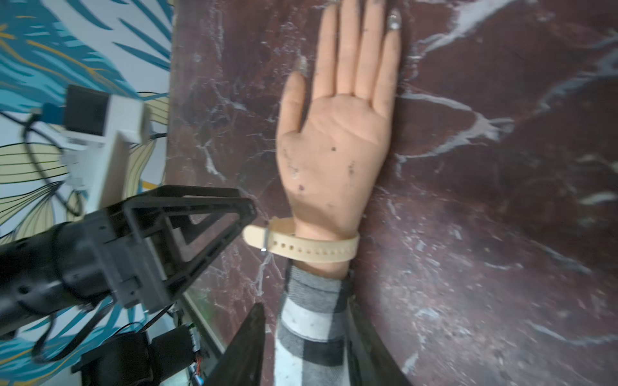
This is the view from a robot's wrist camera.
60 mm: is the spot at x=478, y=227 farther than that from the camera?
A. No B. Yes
B.
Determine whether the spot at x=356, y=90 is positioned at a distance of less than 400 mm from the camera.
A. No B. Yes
B.
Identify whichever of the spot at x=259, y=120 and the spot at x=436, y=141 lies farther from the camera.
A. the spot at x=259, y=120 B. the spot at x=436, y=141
A.
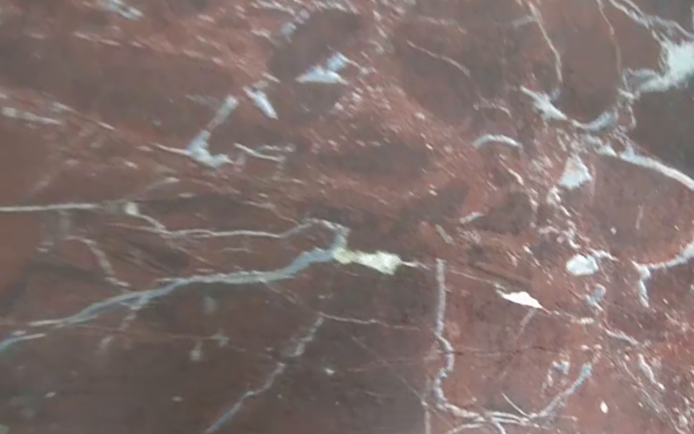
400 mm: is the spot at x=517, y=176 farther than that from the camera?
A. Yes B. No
B.
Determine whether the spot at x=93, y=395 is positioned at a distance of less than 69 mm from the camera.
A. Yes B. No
B.
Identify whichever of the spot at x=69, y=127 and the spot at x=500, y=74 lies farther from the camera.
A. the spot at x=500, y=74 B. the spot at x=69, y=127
A.
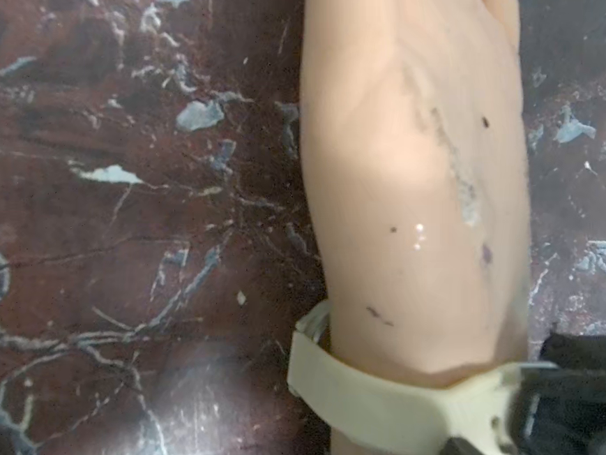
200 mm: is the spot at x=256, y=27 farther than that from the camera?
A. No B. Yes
A.
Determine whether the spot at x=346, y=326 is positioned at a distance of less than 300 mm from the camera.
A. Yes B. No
A.
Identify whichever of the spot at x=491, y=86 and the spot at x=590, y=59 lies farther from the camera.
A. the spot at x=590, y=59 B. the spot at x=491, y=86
A.
